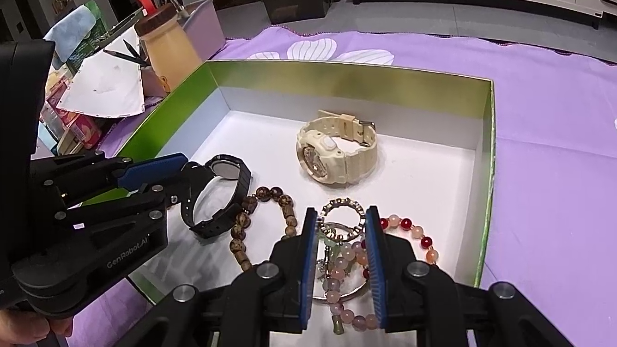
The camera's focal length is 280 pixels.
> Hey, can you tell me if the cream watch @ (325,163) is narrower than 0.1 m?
Yes.
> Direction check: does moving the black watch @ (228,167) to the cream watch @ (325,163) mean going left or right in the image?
right
